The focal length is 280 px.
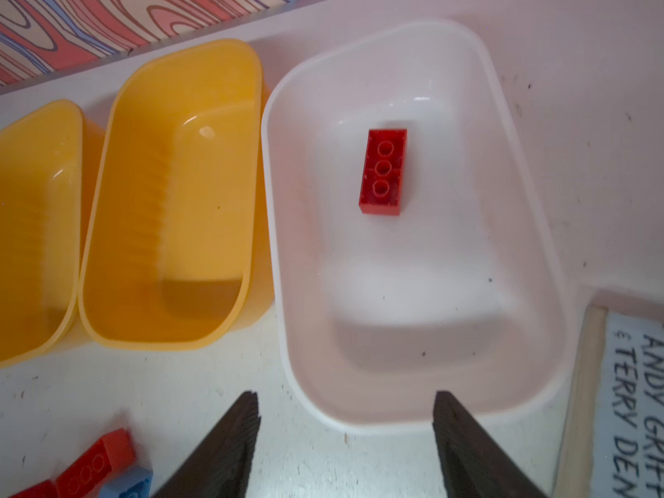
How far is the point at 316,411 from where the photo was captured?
164 millimetres

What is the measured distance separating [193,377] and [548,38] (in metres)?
0.421

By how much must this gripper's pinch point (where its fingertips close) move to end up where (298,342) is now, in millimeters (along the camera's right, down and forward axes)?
(-25, 8, 91)

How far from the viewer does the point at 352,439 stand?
0.217 meters

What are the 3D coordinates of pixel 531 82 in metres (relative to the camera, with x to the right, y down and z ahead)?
(0.166, -0.130, 0.224)

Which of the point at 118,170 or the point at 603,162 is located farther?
the point at 118,170

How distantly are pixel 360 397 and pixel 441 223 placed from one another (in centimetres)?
13.6

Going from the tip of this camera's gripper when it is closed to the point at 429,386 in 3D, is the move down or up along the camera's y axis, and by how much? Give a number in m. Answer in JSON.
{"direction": "down", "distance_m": 0.038}

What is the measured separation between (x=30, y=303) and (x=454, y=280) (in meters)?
0.453

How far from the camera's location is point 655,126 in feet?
0.632

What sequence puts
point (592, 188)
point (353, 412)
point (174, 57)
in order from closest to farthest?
point (353, 412) → point (592, 188) → point (174, 57)

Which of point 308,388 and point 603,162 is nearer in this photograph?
point 308,388

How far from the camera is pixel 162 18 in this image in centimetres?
37.9

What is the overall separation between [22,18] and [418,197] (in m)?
0.577

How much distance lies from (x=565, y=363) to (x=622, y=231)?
0.122m

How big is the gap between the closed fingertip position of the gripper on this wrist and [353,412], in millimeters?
83

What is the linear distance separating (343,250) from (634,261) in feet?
0.672

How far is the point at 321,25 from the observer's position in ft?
0.987

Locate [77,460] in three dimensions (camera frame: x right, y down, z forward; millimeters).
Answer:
(-231, 181, 264)

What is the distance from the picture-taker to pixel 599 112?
0.205 metres

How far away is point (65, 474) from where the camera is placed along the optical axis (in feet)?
0.877

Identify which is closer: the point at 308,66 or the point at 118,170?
the point at 308,66

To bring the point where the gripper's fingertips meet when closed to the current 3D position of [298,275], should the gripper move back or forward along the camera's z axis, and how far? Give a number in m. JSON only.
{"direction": "forward", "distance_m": 0.112}

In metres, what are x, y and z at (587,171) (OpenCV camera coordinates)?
(0.191, -0.054, 0.200)

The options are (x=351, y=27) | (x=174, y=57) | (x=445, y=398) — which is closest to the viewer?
(x=445, y=398)

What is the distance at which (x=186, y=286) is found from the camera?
11.11 inches

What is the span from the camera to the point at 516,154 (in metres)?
0.156
